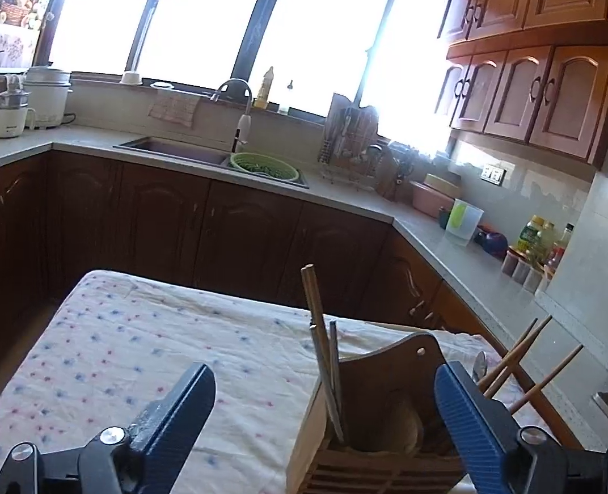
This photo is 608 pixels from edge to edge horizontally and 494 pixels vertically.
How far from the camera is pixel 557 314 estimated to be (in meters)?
0.794

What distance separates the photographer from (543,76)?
916 mm

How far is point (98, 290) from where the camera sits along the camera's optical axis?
0.469 metres

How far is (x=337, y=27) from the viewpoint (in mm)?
1695

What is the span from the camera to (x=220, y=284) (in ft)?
4.551

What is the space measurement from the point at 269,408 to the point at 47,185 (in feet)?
4.386

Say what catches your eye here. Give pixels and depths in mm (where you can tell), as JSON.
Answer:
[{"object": "dotted tablecloth", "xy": [112, 355], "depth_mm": 366}, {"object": "wooden utensil holder", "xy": [367, 451]}]

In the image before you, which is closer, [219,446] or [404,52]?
[219,446]

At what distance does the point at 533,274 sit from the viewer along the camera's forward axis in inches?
37.95

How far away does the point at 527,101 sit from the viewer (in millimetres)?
1006

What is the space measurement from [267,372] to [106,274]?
0.316 m

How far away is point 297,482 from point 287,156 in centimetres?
162.4

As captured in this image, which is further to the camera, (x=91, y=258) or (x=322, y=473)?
(x=91, y=258)

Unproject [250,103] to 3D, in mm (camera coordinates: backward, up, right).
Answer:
(-1578, 691, -261)

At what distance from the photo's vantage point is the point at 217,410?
34.5 centimetres

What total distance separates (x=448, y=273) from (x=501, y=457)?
902mm

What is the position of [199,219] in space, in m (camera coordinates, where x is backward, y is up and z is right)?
(-1.278, 0.106, -0.393)

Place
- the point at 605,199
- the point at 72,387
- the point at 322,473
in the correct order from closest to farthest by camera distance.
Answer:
the point at 322,473 < the point at 72,387 < the point at 605,199
